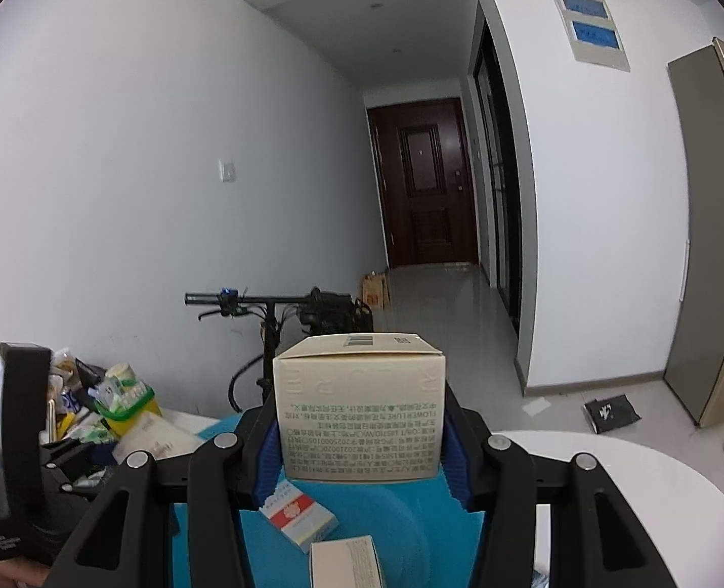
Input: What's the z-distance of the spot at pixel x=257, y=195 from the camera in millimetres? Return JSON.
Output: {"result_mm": 1403}
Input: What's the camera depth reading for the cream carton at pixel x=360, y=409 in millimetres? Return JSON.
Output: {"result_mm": 88}
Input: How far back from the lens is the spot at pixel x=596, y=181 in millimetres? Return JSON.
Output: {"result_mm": 993}
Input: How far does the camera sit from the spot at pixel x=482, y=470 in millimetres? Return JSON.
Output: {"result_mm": 68}
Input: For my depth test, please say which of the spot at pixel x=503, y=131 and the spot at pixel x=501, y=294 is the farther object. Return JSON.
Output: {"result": "spot at pixel x=501, y=294"}
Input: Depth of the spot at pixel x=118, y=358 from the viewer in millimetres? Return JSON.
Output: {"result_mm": 673}
